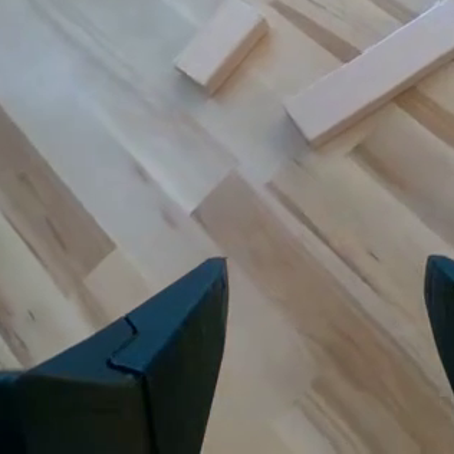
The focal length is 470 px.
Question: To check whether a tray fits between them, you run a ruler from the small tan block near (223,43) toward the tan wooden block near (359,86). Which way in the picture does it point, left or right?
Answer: right

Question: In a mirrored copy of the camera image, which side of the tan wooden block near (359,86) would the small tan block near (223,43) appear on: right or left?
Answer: right

